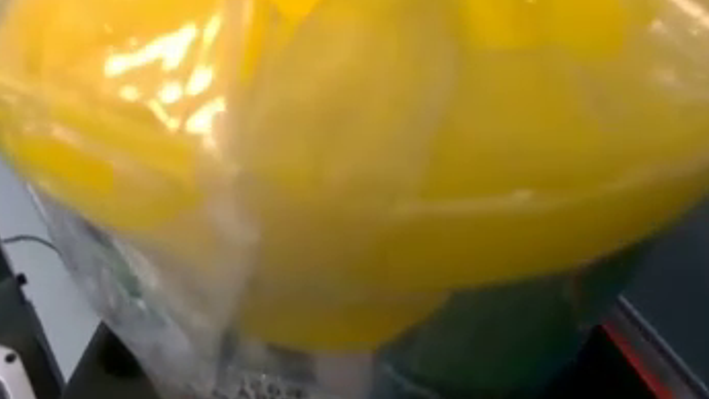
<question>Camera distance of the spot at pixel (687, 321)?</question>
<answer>25.1 cm</answer>
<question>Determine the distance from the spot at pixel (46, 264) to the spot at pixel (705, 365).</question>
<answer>129.5 cm</answer>
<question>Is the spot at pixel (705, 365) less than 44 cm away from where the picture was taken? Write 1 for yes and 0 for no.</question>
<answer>1</answer>
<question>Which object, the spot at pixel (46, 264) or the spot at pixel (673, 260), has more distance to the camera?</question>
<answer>The spot at pixel (46, 264)</answer>
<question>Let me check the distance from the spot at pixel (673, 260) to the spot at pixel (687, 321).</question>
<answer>2.6 cm</answer>
